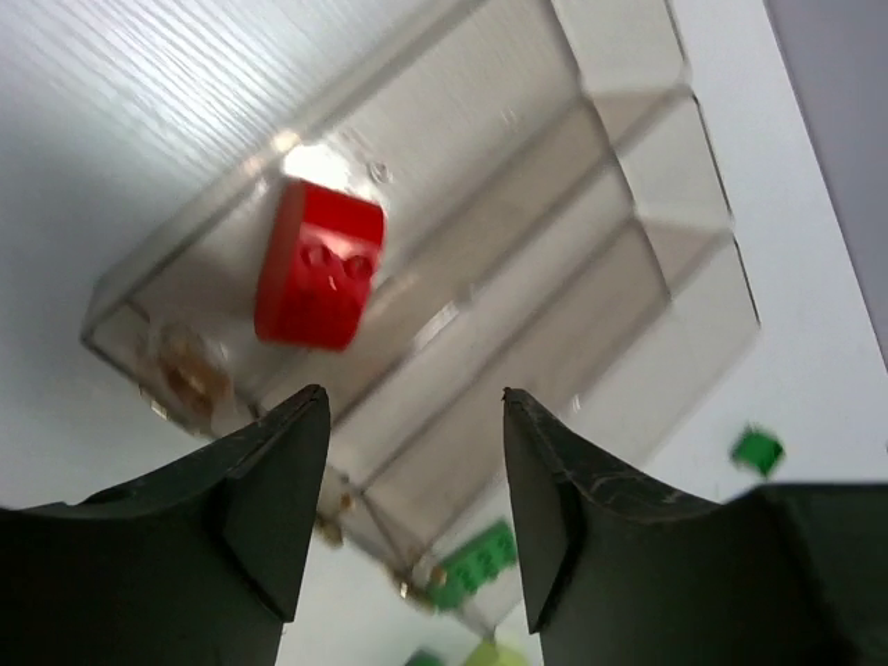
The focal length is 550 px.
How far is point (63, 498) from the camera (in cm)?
21.7
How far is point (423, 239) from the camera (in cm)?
25.3
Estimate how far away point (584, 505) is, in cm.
7.0
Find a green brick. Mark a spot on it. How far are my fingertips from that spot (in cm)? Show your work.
Where the fingertips would meet: pixel (414, 399), depth: about 14.9 cm
Green brick: pixel (759, 451), depth: about 44.0 cm
Forward = object depth - fingertip depth = 44.0 - 14.9 = 29.1 cm
Right of the fingertips: about 27.1 cm
Down from the fingertips: about 7.6 cm
Distance = sqrt(forward^2 + right^2 + down^2) = sqrt(29.1^2 + 27.1^2 + 7.6^2) = 40.5 cm
